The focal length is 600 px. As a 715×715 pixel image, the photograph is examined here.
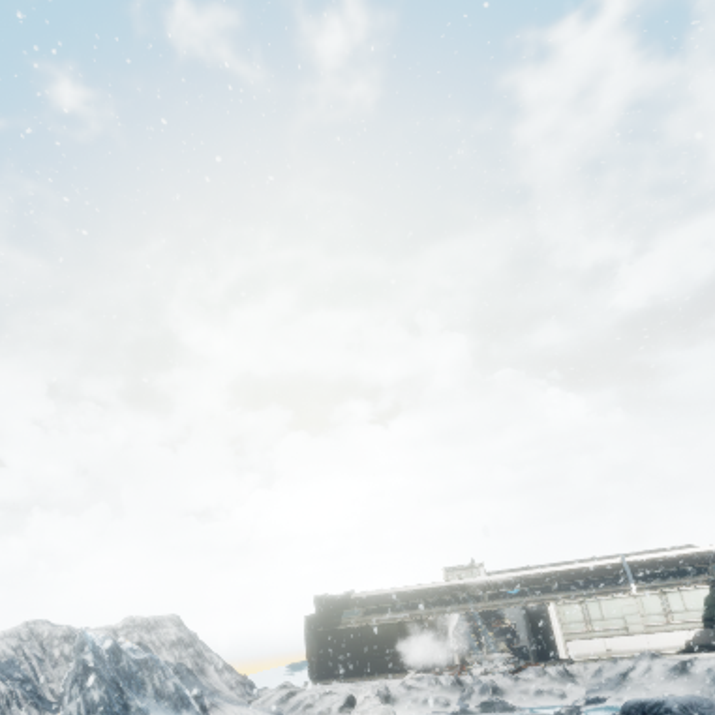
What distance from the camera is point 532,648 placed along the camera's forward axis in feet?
99.9

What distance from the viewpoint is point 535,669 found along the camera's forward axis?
2740cm

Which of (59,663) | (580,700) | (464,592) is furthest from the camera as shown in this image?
(464,592)

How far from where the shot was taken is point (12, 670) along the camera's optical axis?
78.4ft

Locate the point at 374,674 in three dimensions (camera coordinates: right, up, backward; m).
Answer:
(0.78, -18.22, -32.46)

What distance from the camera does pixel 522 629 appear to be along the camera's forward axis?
101ft

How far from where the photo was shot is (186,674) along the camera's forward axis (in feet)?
94.8

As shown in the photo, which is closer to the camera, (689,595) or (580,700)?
(580,700)

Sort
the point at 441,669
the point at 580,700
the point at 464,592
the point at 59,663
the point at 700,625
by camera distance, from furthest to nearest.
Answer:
the point at 464,592
the point at 441,669
the point at 700,625
the point at 59,663
the point at 580,700

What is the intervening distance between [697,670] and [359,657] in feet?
54.4

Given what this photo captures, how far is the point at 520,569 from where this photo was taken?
38.1 meters

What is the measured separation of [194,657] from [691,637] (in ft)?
80.3

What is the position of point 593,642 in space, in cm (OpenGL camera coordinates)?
(1147, -1451, -2976)

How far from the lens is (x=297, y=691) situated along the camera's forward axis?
96.6 ft

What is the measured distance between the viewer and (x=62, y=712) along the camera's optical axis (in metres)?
22.4

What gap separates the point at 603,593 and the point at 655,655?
4.19 meters

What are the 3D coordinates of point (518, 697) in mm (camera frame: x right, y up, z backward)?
(6885, -15166, -25765)

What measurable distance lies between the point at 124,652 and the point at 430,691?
14.6 metres

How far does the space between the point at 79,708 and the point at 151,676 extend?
12.9 feet

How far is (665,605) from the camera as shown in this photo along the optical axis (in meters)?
29.4

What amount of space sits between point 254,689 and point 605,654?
18.3 m

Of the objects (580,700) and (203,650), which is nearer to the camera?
(580,700)

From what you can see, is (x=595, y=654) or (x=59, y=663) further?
(x=595, y=654)
